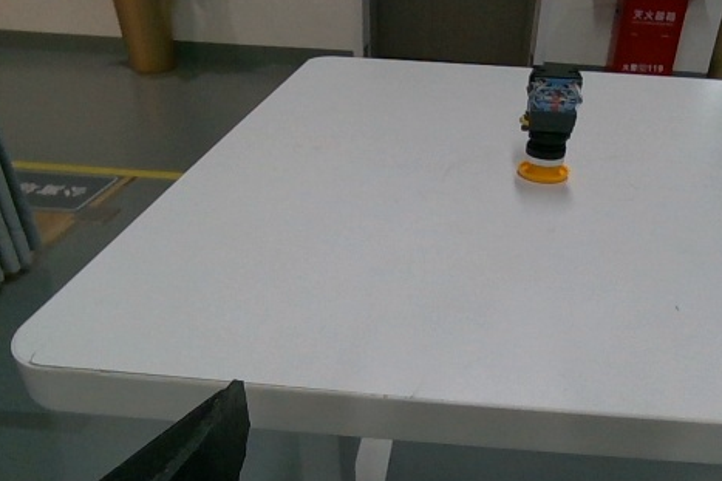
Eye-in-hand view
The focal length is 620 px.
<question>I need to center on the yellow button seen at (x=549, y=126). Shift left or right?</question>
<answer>Right</answer>
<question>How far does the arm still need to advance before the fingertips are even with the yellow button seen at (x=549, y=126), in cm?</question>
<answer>36.8 cm</answer>
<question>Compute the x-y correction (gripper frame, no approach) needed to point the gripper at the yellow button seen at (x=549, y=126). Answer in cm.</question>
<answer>Right 7.3 cm; down 5.5 cm</answer>
